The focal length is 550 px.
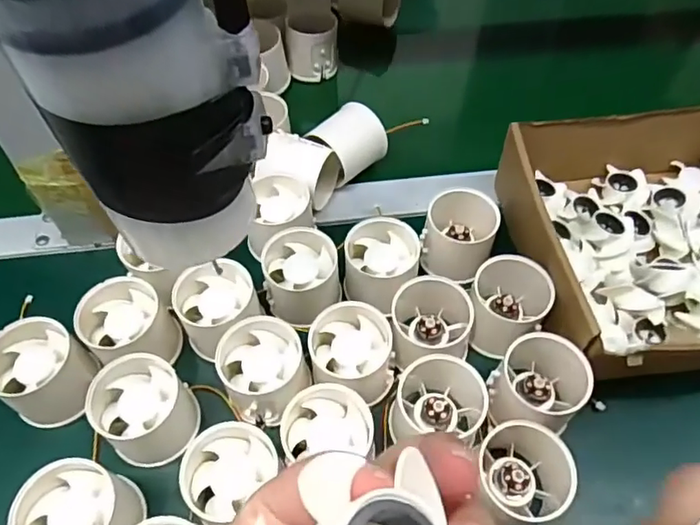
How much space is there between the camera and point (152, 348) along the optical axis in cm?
34.4

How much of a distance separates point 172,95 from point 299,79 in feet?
1.39

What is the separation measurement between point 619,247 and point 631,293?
41 millimetres

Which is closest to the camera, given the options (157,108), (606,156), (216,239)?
(157,108)

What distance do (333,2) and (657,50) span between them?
1207 millimetres

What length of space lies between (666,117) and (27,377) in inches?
19.23

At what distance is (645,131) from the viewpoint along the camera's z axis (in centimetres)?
43.2

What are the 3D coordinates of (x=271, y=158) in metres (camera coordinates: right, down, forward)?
(-0.061, -0.081, 0.426)

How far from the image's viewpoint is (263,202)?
0.41 m

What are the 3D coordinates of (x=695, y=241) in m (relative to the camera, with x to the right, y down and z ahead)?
(0.262, -0.016, 0.417)

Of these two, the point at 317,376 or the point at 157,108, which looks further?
the point at 317,376

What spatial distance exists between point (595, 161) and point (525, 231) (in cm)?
11.2

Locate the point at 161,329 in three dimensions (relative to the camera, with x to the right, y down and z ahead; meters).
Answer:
(-0.120, 0.043, 0.351)

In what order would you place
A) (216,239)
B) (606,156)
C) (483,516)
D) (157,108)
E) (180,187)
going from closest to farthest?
(483,516), (157,108), (180,187), (216,239), (606,156)

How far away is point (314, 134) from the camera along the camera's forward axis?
0.44m

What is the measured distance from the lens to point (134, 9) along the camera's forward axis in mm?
129

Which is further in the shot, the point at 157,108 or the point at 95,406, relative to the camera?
the point at 95,406

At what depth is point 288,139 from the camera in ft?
1.43

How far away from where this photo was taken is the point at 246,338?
0.35m

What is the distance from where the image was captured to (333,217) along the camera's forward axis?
0.45 meters

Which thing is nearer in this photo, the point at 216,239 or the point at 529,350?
the point at 216,239

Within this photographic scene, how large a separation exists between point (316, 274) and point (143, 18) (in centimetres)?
25.5

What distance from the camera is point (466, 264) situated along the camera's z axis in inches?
15.72
